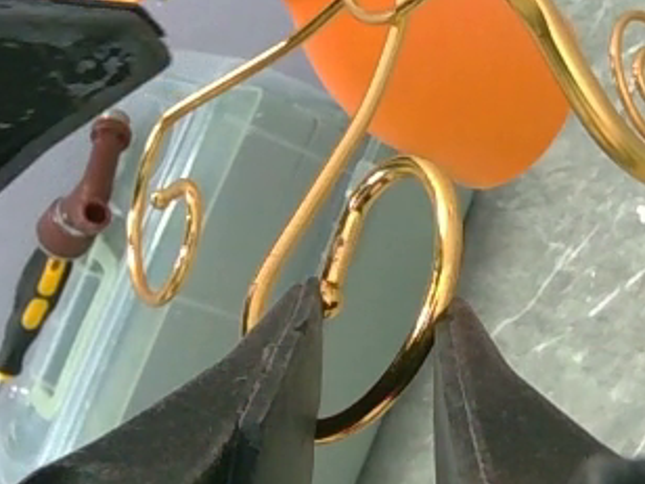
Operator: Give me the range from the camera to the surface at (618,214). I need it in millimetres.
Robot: 541
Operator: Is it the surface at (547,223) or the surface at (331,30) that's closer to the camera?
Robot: surface at (331,30)
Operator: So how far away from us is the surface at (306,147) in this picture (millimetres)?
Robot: 569
